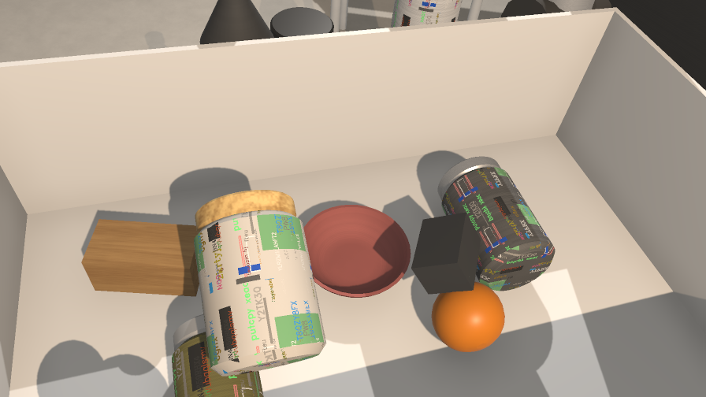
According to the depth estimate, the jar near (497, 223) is 49 cm from the camera.
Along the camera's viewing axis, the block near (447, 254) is 45 cm out.
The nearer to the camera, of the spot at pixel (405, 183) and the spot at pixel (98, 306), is the spot at pixel (98, 306).
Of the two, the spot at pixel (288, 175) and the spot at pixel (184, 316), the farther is the spot at pixel (288, 175).
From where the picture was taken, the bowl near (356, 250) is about 54 cm away.
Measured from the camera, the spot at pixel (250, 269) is 36 cm away.
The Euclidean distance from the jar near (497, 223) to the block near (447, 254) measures 8 cm.
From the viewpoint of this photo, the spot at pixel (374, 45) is 51 cm away.
